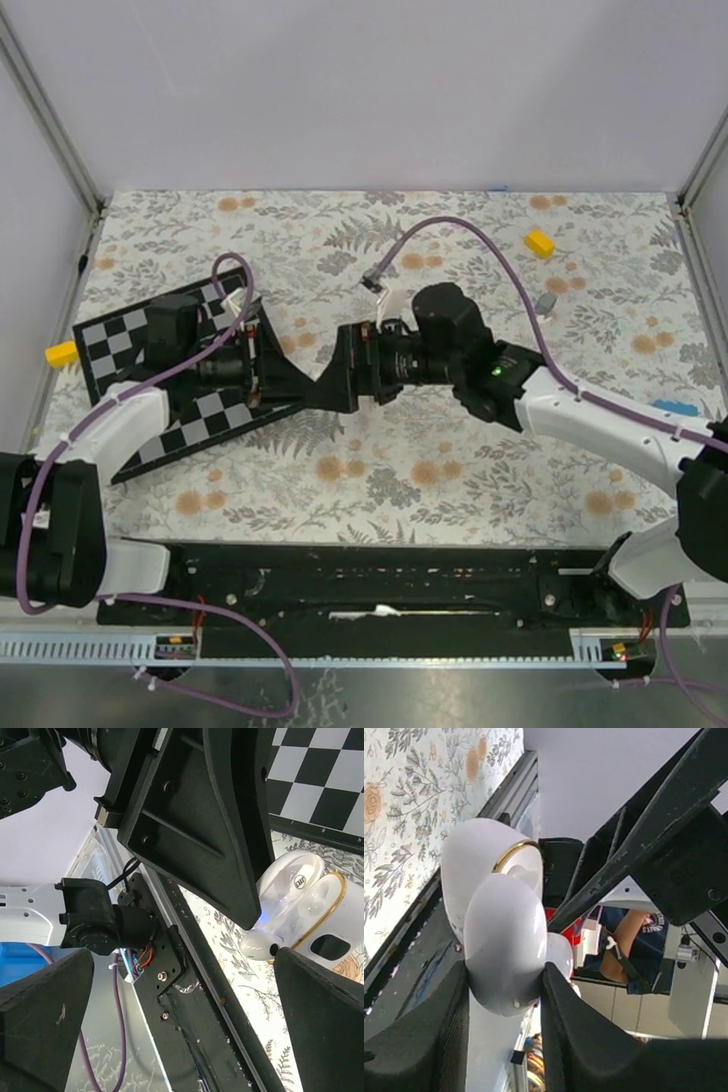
Operator: Say how far the surface at 460,1036 is from the white charging case at 504,927. I need it in millimeters.
Robot: 29 mm
Operator: Which of the two, the surface at 697,890 or the surface at 460,1036, is further from the camera?
Robot: the surface at 697,890
Operator: I'd like to know which is nearer the camera: the surface at 681,890 or the white charging case at 504,927.
Robot: the white charging case at 504,927
Operator: Is the camera closer to the surface at 535,743 than to the surface at 479,904? Write 1 for yes and 0 for no.
Robot: 0
Operator: What's the distance to the surface at 394,899 from the camera position? I need it in millimeters.
Robot: 405 mm
Operator: How far does the surface at 559,759 lie from the point of view of this shot? I need it in millimeters.
Robot: 847 mm
